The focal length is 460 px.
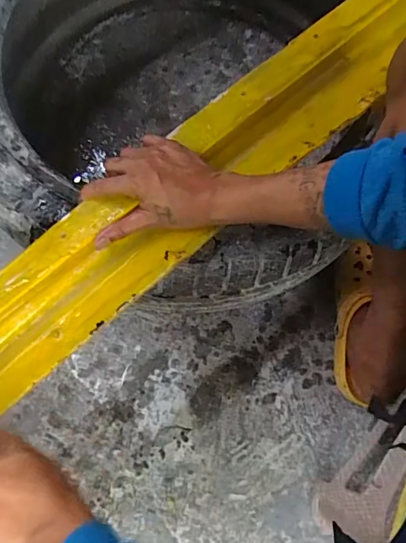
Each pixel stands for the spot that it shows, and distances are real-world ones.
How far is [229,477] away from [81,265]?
41.1cm

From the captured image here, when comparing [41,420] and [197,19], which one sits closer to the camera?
[41,420]

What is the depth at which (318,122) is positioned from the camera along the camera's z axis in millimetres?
548

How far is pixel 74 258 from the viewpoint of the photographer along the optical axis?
1.578ft

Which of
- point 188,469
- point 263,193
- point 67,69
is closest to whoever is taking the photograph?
point 263,193

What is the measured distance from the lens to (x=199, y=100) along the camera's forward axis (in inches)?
33.75

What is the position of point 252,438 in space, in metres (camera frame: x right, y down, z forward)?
(0.073, 0.250, 0.712)

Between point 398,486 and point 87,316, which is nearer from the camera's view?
point 87,316

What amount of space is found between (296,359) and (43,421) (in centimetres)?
39.9

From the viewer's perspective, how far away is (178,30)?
87.9 centimetres

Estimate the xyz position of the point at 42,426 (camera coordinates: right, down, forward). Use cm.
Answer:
(-24.2, 23.3, 70.5)

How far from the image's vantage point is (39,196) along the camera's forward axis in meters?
0.529

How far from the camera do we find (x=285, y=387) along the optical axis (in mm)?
728

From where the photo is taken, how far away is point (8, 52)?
0.777 metres

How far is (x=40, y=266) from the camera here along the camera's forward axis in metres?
0.478

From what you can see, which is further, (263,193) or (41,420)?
(41,420)

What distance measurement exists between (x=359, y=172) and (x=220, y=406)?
45.4 cm

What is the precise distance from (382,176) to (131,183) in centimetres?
23.2

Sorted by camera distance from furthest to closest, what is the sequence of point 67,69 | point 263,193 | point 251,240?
1. point 67,69
2. point 251,240
3. point 263,193

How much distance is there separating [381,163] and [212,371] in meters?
0.451

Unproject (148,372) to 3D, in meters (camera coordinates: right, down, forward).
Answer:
(-0.085, 0.156, 0.728)

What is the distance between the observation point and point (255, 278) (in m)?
0.545

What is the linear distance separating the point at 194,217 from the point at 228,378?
341 mm
